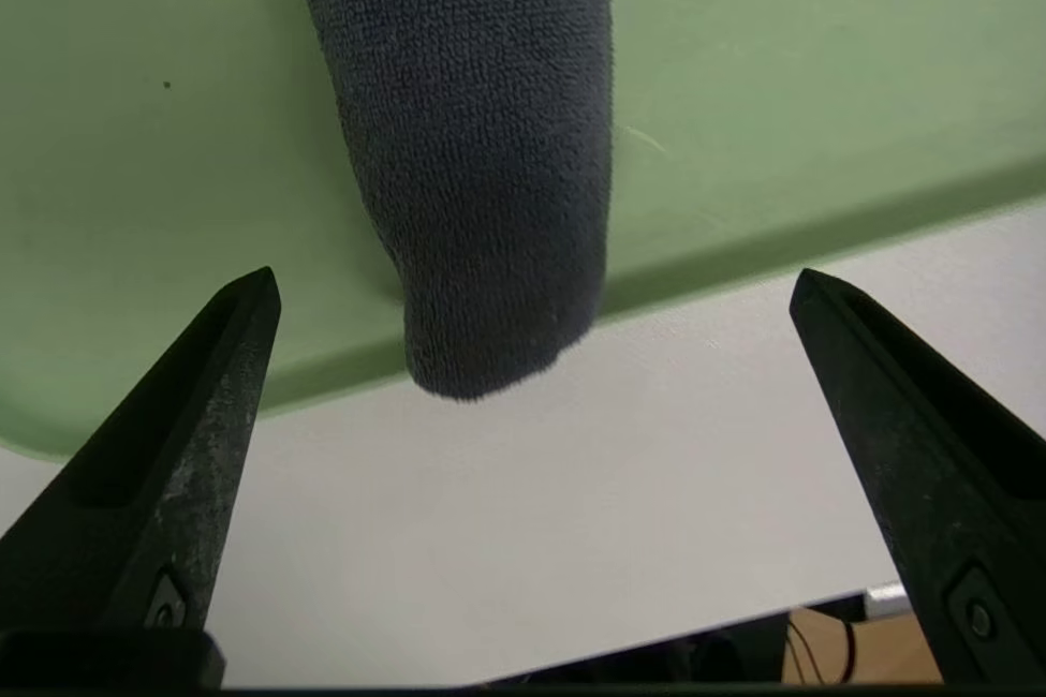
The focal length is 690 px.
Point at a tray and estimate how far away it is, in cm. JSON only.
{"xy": [68, 141], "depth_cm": 16.7}
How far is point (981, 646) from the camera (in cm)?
7.6
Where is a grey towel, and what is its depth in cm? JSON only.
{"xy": [459, 12], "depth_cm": 11.3}
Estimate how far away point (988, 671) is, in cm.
7.5
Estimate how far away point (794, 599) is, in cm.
24.7
